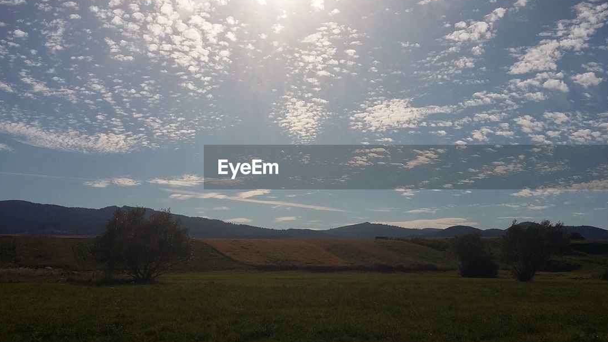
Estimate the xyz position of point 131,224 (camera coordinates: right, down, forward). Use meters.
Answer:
(-23.04, 7.19, 59.06)

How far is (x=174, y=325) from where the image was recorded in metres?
20.9

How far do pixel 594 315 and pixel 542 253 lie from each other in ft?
140

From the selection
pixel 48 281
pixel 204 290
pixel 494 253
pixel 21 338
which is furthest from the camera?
pixel 494 253

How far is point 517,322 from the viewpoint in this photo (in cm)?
2230

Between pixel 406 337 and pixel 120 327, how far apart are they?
12847 mm

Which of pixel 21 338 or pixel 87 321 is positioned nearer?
pixel 21 338

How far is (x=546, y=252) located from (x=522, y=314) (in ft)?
149

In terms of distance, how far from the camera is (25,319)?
21.5 metres

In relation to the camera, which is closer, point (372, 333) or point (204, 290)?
point (372, 333)

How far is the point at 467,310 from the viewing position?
26.6 m

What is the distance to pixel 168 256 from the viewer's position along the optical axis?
5838 cm

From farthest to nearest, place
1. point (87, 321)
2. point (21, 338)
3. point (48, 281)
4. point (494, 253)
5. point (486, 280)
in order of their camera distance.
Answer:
point (494, 253)
point (486, 280)
point (48, 281)
point (87, 321)
point (21, 338)

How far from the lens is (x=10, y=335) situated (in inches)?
729

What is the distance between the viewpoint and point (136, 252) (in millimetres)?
56118

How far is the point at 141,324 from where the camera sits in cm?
2101

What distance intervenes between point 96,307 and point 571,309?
94.9ft

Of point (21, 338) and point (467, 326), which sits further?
point (467, 326)

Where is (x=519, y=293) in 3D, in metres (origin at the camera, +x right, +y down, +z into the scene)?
(18.86, 10.70, 38.23)

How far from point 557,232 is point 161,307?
60197 mm

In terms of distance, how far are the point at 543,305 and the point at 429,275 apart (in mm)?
49499

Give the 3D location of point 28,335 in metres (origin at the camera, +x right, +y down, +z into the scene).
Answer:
(-11.46, 6.85, 18.51)

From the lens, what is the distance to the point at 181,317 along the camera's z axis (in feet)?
75.4
